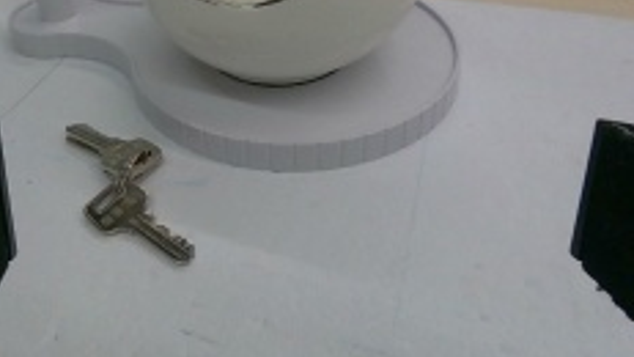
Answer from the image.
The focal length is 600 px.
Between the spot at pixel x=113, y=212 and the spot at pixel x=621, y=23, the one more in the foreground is the spot at pixel x=113, y=212.
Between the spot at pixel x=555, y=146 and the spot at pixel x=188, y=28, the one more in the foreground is the spot at pixel x=188, y=28.
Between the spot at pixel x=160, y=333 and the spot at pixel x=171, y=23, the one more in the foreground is the spot at pixel x=160, y=333.
